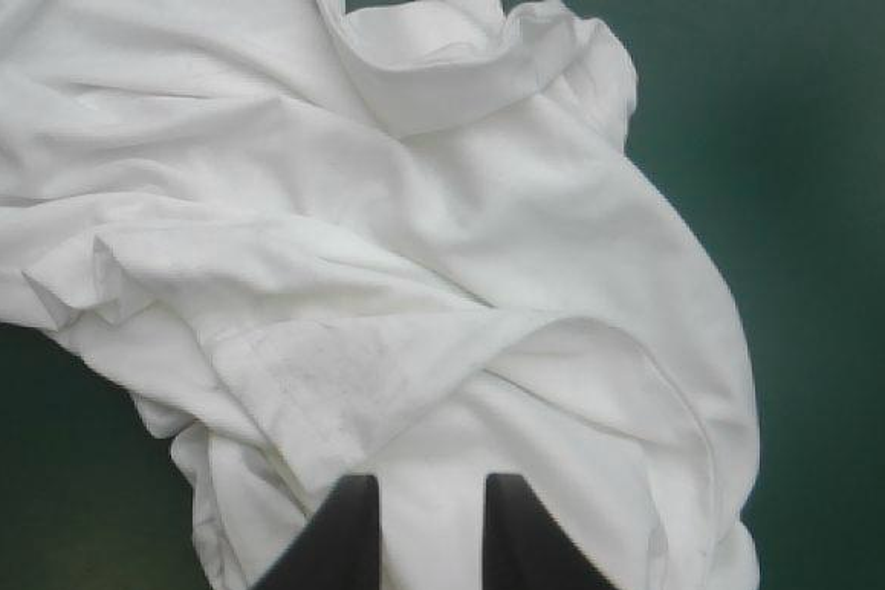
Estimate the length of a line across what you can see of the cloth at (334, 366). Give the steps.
Actual size ≈ 24.7 cm
Opposite edges: (90, 366), (748, 366)
Size in pixels = 748 − 90 = 658 px
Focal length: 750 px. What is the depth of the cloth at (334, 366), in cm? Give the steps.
Depth = focal length × actual size ÷ size in pixels = 750 × 24.7 ÷ 658 = 28.2 cm
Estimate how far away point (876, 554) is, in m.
0.295
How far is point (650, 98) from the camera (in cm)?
30.1
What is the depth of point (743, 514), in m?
0.294
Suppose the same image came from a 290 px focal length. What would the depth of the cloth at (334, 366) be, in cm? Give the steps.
Depth = focal length × actual size ÷ size in pixels = 290 × 24.7 ÷ 658 = 10.9 cm
